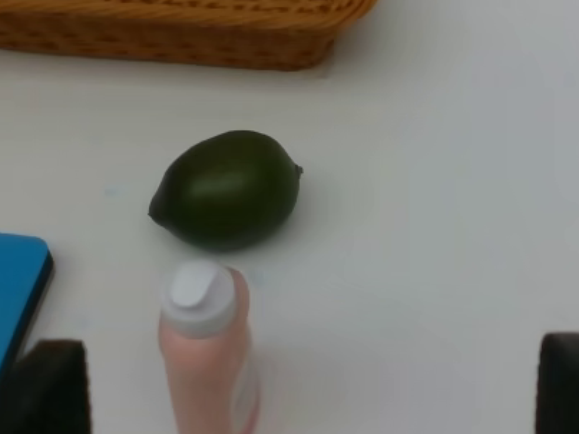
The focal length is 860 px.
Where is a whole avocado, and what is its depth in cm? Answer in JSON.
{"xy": [225, 195], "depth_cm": 42.0}
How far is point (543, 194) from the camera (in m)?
0.47
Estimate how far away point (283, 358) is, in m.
0.41
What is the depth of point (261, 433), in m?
0.39
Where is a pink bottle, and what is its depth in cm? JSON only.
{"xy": [212, 384], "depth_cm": 32.1}
